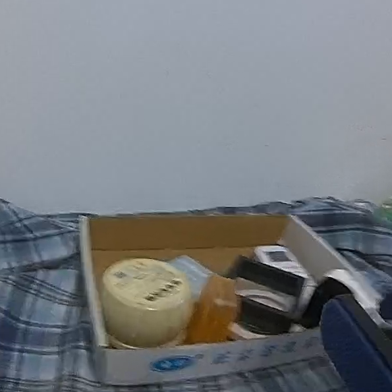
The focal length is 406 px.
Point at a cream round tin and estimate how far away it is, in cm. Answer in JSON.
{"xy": [149, 298], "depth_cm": 27.4}
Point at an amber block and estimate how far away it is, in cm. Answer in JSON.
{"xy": [209, 315], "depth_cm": 26.4}
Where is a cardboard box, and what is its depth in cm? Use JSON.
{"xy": [187, 232], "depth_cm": 42.6}
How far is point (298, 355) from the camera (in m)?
0.280
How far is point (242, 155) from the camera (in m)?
0.533
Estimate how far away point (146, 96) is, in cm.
46.4
